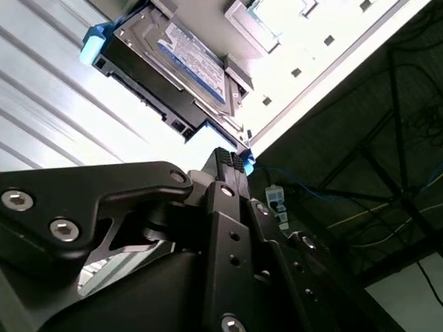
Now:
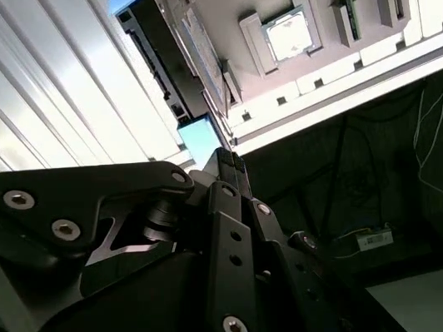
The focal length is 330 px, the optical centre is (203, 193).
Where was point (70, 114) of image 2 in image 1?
[106, 157]
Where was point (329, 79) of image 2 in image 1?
[338, 32]
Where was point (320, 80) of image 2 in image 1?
[329, 36]
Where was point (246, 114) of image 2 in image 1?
[266, 98]
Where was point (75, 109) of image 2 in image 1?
[109, 151]
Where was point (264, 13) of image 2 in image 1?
out of view
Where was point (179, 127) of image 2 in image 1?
[186, 141]
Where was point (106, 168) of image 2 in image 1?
on the gripper
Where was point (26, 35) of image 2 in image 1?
[48, 103]
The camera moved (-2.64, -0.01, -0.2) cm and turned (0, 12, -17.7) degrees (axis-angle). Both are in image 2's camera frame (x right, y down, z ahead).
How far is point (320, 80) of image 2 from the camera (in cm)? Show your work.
Match in image 1: (329, 36)
Lens distortion: small
With the camera's turn undone = (329, 36) rotated by (0, -12, 17.7) degrees = (294, 79)
Parallax in x = 294 - 320 = -26 px
Pixels from centre = 294 - 203 = 91 px
Depth = (focal length * move right - pixels from centre * move ahead) / parallax = (330 * (-2.64) - 91 * (-0.2)) / (-26) = (-871.2 - (-18.2)) / (-26) = -853 / (-26) = 32.8 cm
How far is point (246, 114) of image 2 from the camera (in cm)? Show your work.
Match in image 1: (266, 98)
Lens distortion: small
With the camera's turn undone = (266, 98) rotated by (0, -12, 17.7) degrees = (222, 113)
Parallax in x = 222 - 246 = -24 px
Pixels from centre = 222 - 203 = 19 px
Depth = (focal length * move right - pixels from centre * move ahead) / parallax = (330 * (-2.64) - 19 * (-0.2)) / (-24) = (-871.2 - (-3.8)) / (-24) = -867.4 / (-24) = 36.1 cm
